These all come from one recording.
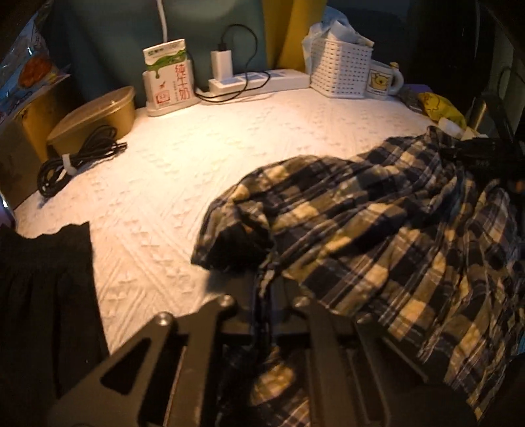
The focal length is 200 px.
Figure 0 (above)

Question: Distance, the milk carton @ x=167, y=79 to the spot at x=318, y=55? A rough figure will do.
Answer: 27 centimeters

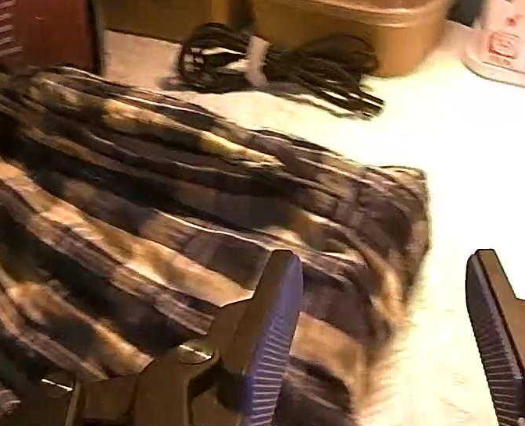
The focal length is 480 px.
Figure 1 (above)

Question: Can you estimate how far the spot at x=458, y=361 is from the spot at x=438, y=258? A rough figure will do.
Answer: 6 centimeters

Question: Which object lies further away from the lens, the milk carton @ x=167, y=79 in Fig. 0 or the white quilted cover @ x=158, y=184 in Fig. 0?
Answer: The milk carton

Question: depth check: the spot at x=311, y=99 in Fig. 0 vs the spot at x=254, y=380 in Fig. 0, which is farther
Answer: The spot at x=311, y=99 in Fig. 0

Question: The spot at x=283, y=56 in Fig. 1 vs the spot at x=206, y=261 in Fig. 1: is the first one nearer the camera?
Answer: No

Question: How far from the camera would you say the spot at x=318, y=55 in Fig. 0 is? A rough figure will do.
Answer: 28 centimeters

